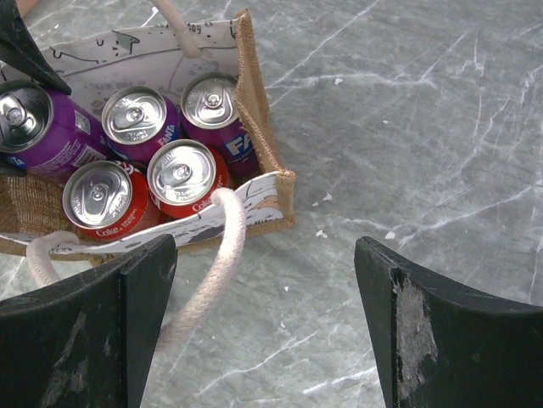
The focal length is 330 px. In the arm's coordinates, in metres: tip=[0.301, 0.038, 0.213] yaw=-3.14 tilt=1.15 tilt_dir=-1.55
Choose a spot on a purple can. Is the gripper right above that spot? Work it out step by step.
Purple can: at (49, 138)
Where the gripper would land: (282, 270)
Error right in the picture ≈ -0.158 m
Error up in the picture ≈ 0.078 m
Picture right, in the arm's axes = (cos(yaw), sin(yaw)) = (cos(-3.14), sin(-3.14)) = (-1.000, -0.002)
Picture up, in the arm's axes = (-sin(yaw), cos(yaw)) = (0.002, -1.000)
Move = error right × picture right + error up × picture up = -0.158 × (-1.000, -0.002) + 0.078 × (0.002, -1.000) = (0.158, -0.078) m
New position = tip + move = (0.301, 0.038) + (0.158, -0.078) = (0.459, -0.040) m
Length of the move = √(0.158² + (-0.078)²) = 0.176 m
Lined up (within 0.02 m)? 0.176 ≥ 0.02, so no
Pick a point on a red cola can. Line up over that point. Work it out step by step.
Red cola can: at (106, 200)
Where the gripper would land: (282, 270)
Error right in the picture ≈ -0.132 m
Error up in the picture ≈ 0.044 m
Picture right, in the arm's axes = (cos(yaw), sin(yaw)) = (cos(-3.14), sin(-3.14)) = (-1.000, -0.002)
Picture up, in the arm's axes = (-sin(yaw), cos(yaw)) = (0.002, -1.000)
Move = error right × picture right + error up × picture up = -0.132 × (-1.000, -0.002) + 0.044 × (0.002, -1.000) = (0.132, -0.044) m
New position = tip + move = (0.301, 0.038) + (0.132, -0.044) = (0.433, -0.006) m
Length of the move = √(0.132² + (-0.044)²) = 0.139 m
Lined up already (within 0.02 m)? 0.139 ≥ 0.02, so no
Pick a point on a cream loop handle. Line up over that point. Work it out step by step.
Cream loop handle: at (174, 14)
Where the gripper would land: (282, 270)
Error right in the picture ≈ -0.071 m
Error up in the picture ≈ 0.160 m
Picture right, in the arm's axes = (cos(yaw), sin(yaw)) = (cos(-3.14), sin(-3.14)) = (-1.000, -0.002)
Picture up, in the arm's axes = (-sin(yaw), cos(yaw)) = (0.002, -1.000)
Move = error right × picture right + error up × picture up = -0.071 × (-1.000, -0.002) + 0.160 × (0.002, -1.000) = (0.071, -0.160) m
New position = tip + move = (0.301, 0.038) + (0.071, -0.160) = (0.372, -0.122) m
Length of the move = √(0.071² + (-0.160)²) = 0.175 m
Lined up already (within 0.02 m)? 0.175 ≥ 0.02, so no
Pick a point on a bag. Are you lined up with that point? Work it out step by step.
Bag: at (106, 63)
Where the gripper would land: (282, 270)
Error right in the picture ≈ -0.133 m
Error up in the picture ≈ 0.146 m
Picture right, in the arm's axes = (cos(yaw), sin(yaw)) = (cos(-3.14), sin(-3.14)) = (-1.000, -0.002)
Picture up, in the arm's axes = (-sin(yaw), cos(yaw)) = (0.002, -1.000)
Move = error right × picture right + error up × picture up = -0.133 × (-1.000, -0.002) + 0.146 × (0.002, -1.000) = (0.133, -0.146) m
New position = tip + move = (0.301, 0.038) + (0.133, -0.146) = (0.434, -0.108) m
Length of the move = √(0.133² + (-0.146)²) = 0.197 m
Lined up (within 0.02 m)? 0.197 ≥ 0.02, so no
